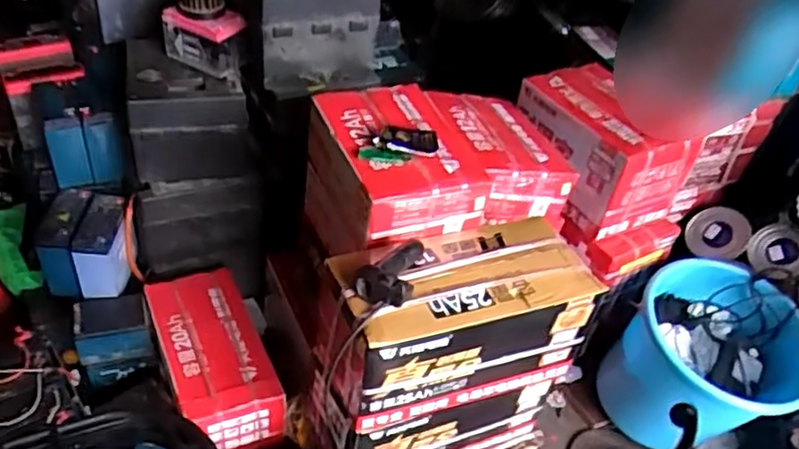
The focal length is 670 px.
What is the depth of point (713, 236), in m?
1.494
